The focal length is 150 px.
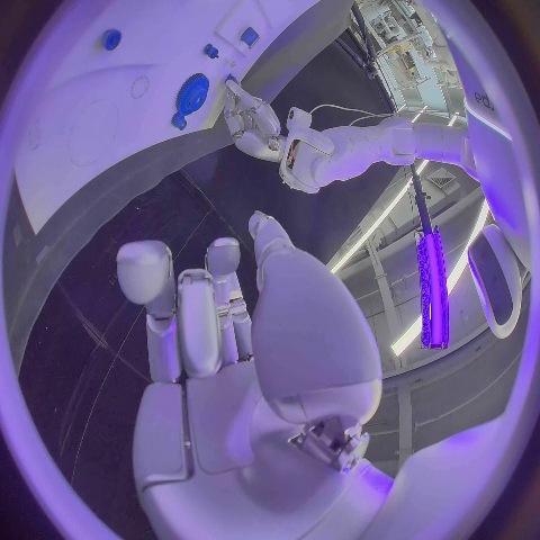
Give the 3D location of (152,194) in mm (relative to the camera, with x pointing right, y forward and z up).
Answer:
(-553, 594, 298)

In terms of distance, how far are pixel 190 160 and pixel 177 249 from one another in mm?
495

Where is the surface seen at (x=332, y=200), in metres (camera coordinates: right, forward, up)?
(0.554, 1.123, 0.449)

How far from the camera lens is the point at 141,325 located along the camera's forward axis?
566mm

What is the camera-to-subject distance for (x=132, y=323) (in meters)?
0.535

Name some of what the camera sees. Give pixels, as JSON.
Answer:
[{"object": "palm", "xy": [224, 371]}]

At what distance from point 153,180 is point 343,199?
1.306 metres

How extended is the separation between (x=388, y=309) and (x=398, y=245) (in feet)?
3.376

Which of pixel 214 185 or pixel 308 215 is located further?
pixel 308 215

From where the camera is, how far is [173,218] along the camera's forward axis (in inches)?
28.07

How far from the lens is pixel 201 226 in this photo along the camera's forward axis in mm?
821

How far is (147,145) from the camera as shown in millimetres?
164

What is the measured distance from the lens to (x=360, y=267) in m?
2.854

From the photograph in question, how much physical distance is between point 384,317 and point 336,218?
1.828 meters

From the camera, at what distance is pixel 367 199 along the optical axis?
3.823 ft

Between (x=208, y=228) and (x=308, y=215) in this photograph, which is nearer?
(x=208, y=228)

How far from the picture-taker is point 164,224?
684mm

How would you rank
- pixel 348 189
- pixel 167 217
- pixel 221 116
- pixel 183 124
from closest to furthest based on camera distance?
pixel 183 124 < pixel 221 116 < pixel 167 217 < pixel 348 189
